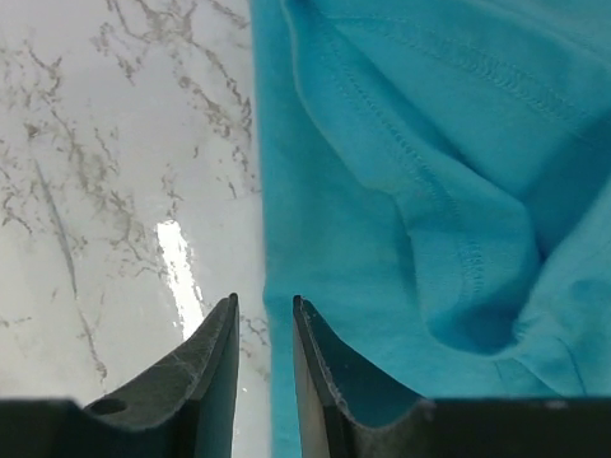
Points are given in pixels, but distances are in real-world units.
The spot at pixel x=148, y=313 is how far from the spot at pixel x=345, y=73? about 11.1 centimetres
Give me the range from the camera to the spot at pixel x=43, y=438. about 3.5 centimetres
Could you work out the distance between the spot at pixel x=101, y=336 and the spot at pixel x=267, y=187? about 8.7 centimetres
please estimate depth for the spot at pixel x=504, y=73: about 15.5 centimetres
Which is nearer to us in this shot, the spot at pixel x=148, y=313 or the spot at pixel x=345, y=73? the spot at pixel x=345, y=73
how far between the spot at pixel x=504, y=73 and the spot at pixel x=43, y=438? about 15.7 centimetres
